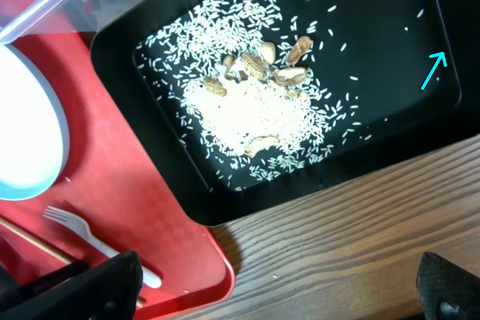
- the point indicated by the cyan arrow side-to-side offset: 12.7cm to the right.
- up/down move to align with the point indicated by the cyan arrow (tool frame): 5.3cm up.
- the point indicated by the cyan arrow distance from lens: 22.4cm.
